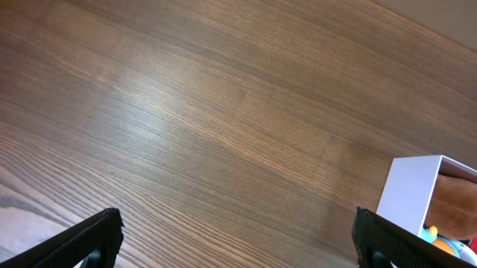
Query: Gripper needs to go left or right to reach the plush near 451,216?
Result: right
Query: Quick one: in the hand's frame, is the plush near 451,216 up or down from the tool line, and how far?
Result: down by 179 mm
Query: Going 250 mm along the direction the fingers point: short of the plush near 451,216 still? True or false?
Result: false
